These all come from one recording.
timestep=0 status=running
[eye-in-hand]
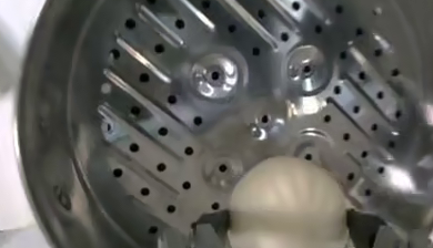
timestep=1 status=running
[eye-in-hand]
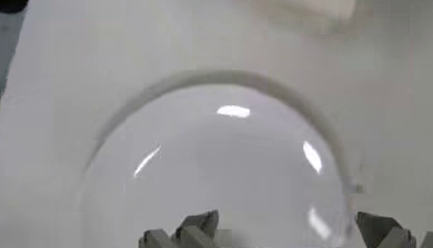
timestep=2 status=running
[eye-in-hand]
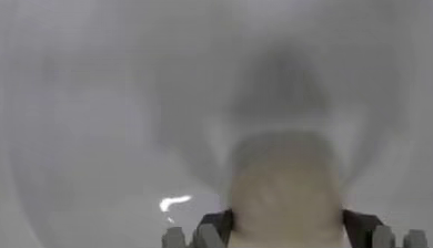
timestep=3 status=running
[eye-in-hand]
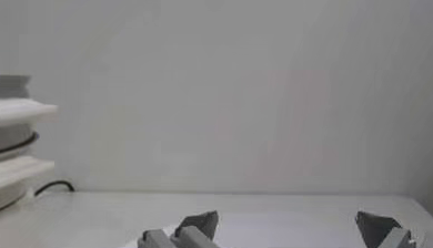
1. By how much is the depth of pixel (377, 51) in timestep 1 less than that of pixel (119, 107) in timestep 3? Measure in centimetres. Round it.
22 cm
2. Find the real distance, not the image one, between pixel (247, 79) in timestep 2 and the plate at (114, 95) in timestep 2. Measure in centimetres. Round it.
around 9 cm
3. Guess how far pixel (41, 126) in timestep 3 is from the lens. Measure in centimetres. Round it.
around 73 cm
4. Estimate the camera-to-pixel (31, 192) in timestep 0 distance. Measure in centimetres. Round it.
around 21 cm
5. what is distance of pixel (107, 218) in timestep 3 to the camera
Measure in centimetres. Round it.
around 59 cm
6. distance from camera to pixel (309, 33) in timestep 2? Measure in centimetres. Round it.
around 24 cm
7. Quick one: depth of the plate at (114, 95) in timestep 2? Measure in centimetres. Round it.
around 25 cm
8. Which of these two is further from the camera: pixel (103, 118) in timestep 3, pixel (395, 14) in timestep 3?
pixel (103, 118) in timestep 3
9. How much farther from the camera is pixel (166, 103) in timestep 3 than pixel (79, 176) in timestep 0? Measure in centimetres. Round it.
42 cm
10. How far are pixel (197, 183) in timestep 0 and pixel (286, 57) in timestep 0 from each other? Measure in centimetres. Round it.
around 12 cm
